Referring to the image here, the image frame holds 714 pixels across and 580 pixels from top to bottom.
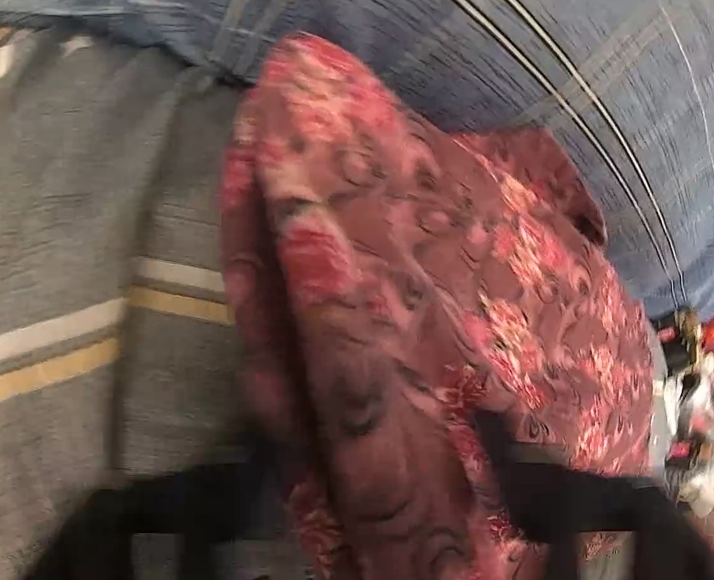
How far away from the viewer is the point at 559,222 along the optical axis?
21.5cm

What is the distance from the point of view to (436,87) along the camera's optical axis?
15.8 cm

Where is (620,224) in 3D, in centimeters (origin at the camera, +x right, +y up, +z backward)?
(19.3, 4.8, -24.0)

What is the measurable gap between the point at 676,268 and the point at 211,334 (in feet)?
1.281

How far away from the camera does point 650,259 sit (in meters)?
0.275

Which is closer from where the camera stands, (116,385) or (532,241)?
(116,385)

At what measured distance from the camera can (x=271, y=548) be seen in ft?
0.419

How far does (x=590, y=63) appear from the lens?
5.49 inches

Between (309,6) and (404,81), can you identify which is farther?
(404,81)

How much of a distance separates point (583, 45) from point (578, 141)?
60 mm

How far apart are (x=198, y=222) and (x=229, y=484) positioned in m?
0.099

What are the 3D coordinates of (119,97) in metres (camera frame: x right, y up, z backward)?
(-0.098, 0.077, -0.125)

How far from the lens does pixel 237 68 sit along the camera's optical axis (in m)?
0.145

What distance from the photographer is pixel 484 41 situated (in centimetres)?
13.6

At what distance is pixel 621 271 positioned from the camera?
0.958ft

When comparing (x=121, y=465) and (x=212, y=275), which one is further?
(x=212, y=275)

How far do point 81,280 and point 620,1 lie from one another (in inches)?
9.61

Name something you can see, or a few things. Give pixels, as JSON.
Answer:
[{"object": "cloth", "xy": [398, 403]}]
